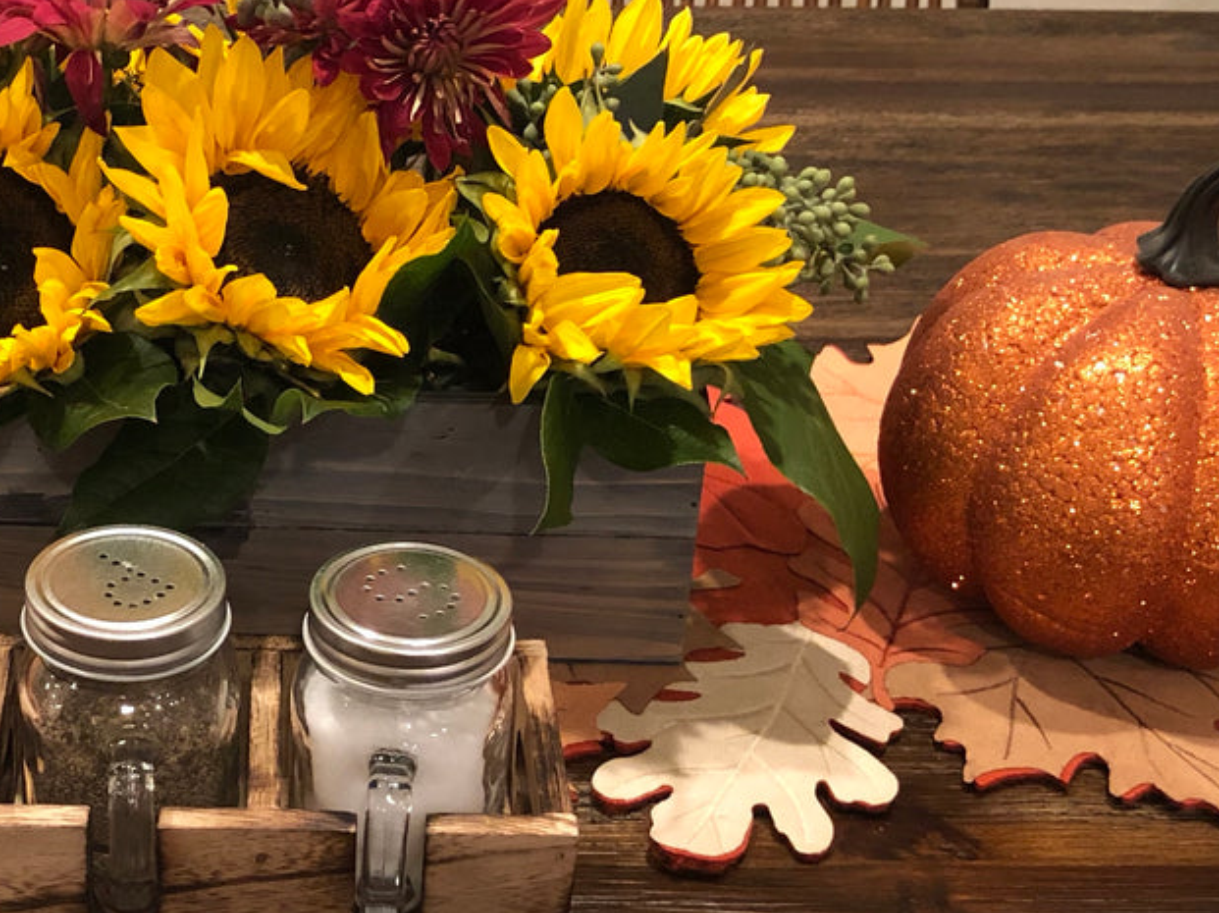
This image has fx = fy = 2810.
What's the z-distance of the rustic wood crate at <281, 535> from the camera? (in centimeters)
81.9 centimeters.
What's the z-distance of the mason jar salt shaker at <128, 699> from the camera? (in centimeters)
72.8 centimeters.
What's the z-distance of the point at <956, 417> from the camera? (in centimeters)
83.1 centimeters.
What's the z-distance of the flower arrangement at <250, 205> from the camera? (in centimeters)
77.7 centimeters.
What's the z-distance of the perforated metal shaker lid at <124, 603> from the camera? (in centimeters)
71.5 centimeters.
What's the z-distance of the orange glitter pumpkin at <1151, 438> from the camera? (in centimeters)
79.9 centimeters.
